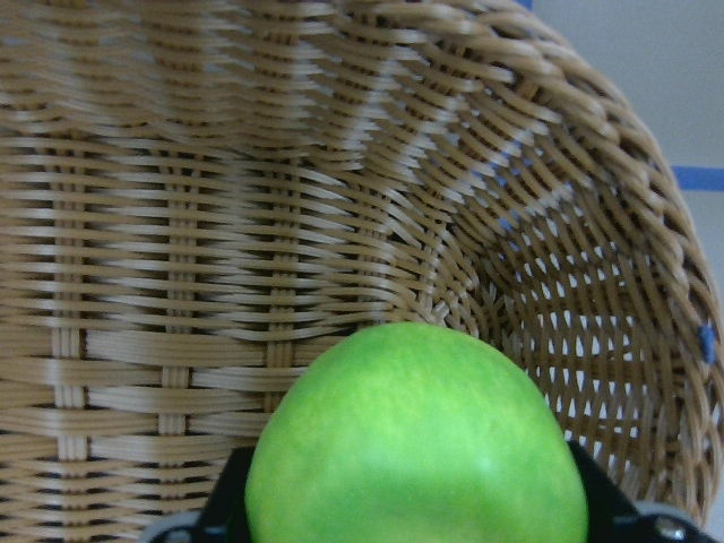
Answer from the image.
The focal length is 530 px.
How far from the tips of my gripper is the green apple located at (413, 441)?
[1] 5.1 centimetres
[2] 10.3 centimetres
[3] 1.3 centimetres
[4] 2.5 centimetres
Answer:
1
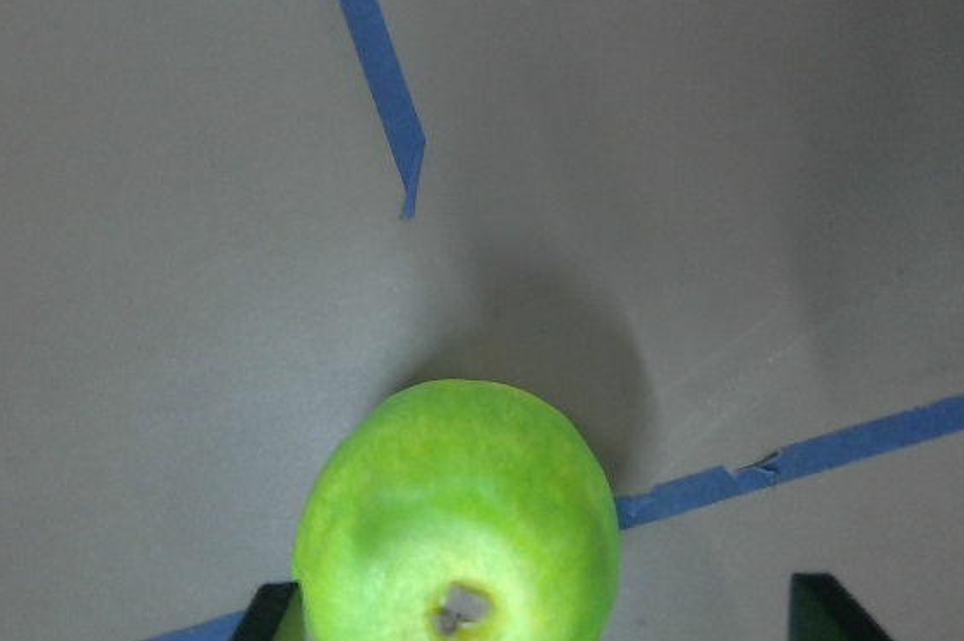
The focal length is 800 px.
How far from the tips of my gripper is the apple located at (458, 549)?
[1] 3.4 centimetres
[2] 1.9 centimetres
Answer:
2
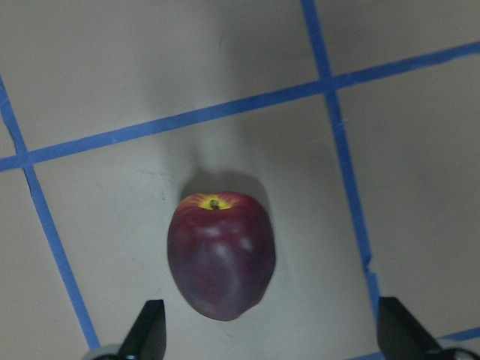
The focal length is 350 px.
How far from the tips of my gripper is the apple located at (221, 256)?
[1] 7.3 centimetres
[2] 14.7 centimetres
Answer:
1
